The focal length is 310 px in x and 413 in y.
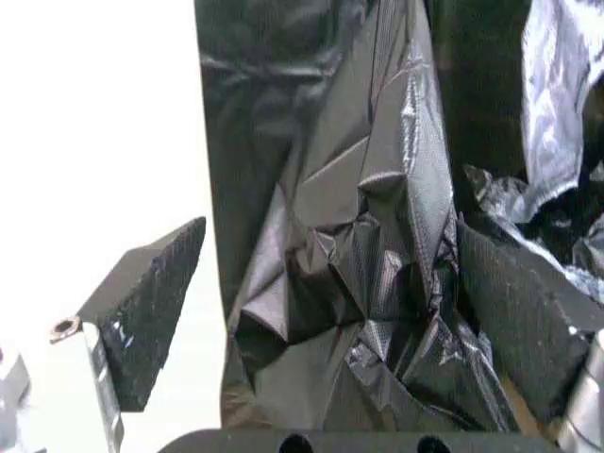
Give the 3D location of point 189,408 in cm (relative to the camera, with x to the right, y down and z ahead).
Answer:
(-11.1, 13.3, 30.2)

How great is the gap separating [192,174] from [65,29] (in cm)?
9.8

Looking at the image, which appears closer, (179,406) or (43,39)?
(43,39)

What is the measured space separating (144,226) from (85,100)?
0.246 ft

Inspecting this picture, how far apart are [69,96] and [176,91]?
0.065 m

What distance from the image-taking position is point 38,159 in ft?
0.652

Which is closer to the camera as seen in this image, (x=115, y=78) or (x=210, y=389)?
(x=115, y=78)

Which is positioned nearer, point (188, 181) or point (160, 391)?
point (188, 181)

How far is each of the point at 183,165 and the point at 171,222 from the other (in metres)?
0.036

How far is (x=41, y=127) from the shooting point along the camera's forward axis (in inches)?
7.63

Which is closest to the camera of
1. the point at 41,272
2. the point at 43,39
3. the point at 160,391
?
the point at 43,39

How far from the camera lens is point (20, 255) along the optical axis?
21.4cm

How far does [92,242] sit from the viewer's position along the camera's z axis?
0.740 ft

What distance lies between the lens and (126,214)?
0.745 feet

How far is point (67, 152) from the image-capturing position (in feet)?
0.664

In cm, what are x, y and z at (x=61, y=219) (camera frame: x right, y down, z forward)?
(-17.0, -0.6, 21.5)

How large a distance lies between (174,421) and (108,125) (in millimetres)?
219

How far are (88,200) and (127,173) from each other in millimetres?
31

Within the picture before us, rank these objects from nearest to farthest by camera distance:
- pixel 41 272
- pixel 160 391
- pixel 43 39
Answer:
pixel 43 39, pixel 41 272, pixel 160 391

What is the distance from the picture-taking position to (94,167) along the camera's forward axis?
21.1 cm

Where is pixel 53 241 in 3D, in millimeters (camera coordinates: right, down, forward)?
(-178, 6, 217)

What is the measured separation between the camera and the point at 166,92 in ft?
0.688

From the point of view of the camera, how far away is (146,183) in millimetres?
224
